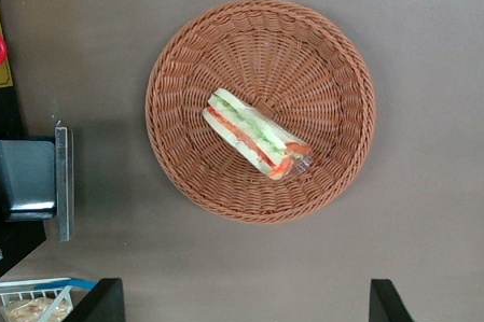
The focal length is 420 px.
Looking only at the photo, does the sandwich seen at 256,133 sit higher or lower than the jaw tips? higher
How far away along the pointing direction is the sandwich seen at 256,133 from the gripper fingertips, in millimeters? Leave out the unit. 342
